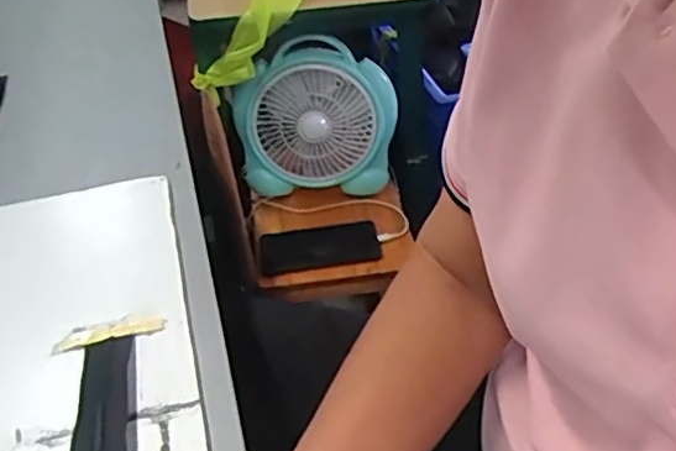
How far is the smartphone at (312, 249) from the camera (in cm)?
100.0
